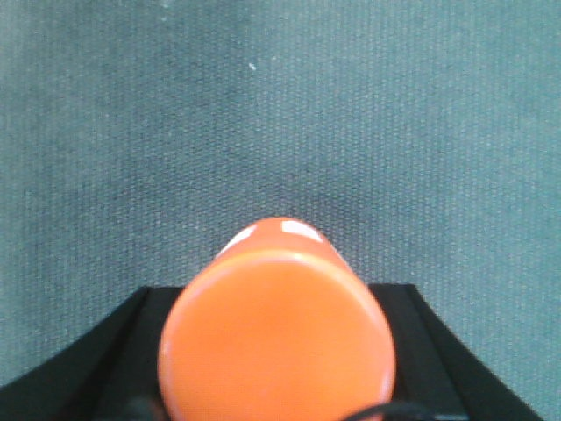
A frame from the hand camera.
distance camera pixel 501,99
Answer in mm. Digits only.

155

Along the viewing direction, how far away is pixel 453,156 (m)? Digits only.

0.157

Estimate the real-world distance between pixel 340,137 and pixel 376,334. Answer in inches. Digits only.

3.7

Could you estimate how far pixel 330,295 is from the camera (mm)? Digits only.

78

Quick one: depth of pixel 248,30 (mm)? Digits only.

160

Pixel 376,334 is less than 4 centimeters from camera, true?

no

